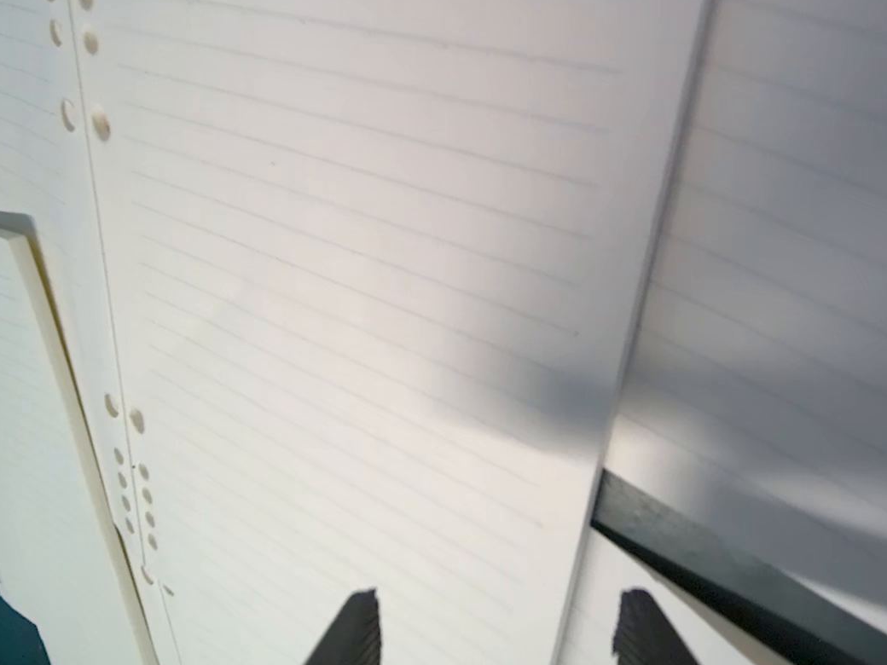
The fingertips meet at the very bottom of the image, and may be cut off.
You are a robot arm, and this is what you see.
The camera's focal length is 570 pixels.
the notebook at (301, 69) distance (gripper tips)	10.6 centimeters
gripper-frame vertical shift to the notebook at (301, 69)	7.8 centimeters up
